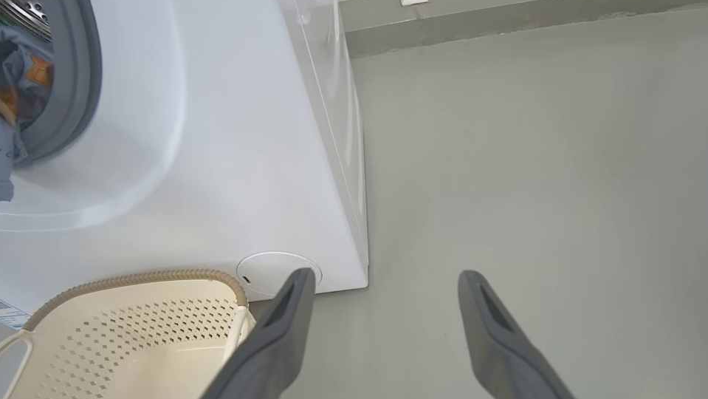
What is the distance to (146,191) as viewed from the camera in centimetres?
35.4

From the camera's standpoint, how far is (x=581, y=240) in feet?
1.570

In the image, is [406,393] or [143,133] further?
[406,393]

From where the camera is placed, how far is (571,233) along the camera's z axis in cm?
48.8

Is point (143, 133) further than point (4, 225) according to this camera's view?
No

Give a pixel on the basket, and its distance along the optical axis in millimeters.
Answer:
(125, 284), 428 millimeters

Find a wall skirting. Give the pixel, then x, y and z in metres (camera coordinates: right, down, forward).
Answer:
[567, 6], at (0.504, -0.457, 0.833)

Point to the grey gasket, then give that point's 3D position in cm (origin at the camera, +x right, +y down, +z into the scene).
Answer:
[84, 66], at (-20.2, -10.0, 28.1)

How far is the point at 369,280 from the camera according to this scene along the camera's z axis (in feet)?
1.656

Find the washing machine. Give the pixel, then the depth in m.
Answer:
(235, 140), 0.310 m

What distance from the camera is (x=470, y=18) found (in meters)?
0.846

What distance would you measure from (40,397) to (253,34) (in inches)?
18.49

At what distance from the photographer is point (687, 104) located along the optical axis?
24.24 inches

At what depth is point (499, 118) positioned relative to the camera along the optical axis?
0.693 m

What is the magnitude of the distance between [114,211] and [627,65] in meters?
0.941

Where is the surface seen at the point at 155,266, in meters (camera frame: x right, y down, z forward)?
(-0.235, 0.080, 0.436)

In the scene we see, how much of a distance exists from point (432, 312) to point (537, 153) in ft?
1.150

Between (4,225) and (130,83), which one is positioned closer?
(130,83)

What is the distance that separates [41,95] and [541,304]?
0.562 meters

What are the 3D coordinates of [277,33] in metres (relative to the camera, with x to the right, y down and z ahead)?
(-0.050, -0.110, 0.249)

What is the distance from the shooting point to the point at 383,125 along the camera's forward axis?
74.2cm
